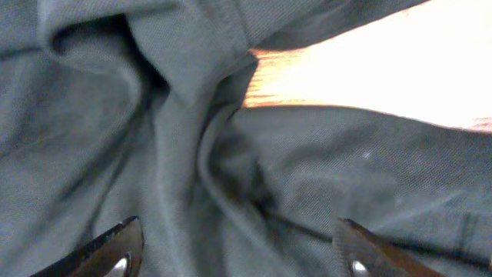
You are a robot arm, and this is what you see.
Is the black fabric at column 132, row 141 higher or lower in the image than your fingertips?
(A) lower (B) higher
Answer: B
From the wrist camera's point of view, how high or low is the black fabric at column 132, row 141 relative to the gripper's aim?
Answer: 0.010 m up
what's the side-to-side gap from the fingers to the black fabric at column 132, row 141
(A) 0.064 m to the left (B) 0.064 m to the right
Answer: A
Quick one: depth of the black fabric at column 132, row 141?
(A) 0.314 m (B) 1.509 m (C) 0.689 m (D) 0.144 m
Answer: D
